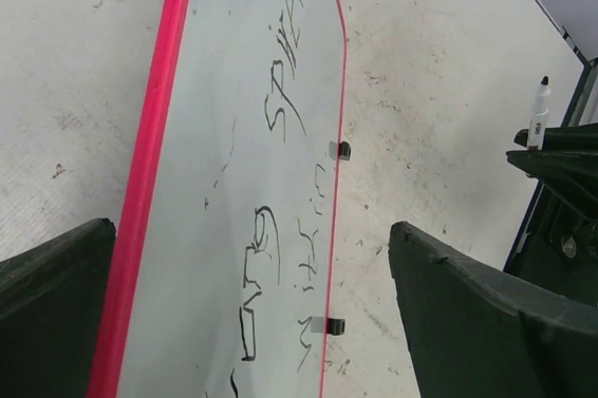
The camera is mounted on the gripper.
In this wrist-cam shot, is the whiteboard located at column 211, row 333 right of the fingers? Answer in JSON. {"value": false}
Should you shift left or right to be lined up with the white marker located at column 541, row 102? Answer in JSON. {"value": "right"}
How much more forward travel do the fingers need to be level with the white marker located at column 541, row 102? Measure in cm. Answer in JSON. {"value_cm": 15.6}
